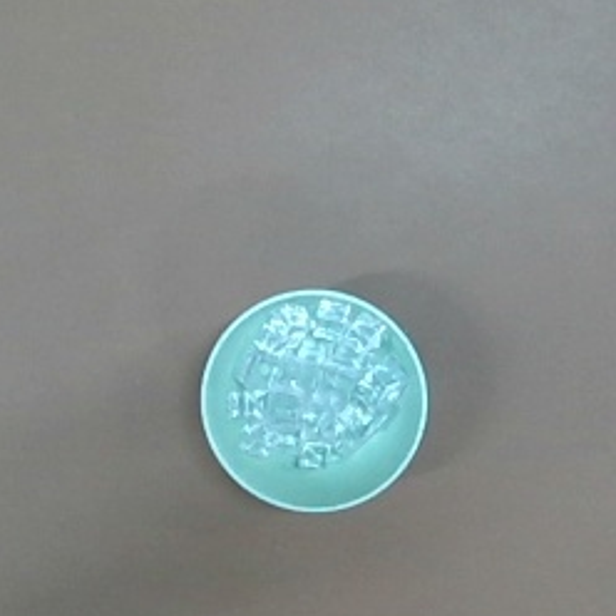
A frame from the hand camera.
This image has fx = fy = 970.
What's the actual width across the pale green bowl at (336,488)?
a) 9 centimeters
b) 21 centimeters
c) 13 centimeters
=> c
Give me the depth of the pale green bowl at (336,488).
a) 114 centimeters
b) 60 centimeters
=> b
